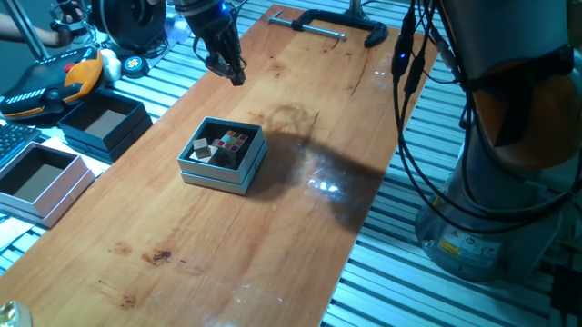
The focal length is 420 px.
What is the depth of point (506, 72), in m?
0.46
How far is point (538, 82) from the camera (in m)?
0.45
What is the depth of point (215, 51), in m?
0.74
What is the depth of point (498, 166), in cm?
51.7
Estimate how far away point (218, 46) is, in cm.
74.5
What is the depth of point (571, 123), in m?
0.45
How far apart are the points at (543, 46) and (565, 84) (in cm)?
4.8
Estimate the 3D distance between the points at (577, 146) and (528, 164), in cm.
5.1
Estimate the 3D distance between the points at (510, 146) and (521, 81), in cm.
7.7
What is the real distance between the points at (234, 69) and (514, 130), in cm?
50.1
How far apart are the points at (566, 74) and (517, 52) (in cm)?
5.5
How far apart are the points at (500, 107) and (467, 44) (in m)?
0.08
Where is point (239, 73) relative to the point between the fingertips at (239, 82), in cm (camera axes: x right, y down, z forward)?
0.1, -1.6, -0.9
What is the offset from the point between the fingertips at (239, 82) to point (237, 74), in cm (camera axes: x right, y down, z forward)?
0.0, -1.0, -3.0
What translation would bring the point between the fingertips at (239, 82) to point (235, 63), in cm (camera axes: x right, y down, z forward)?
-0.4, -3.2, -2.5
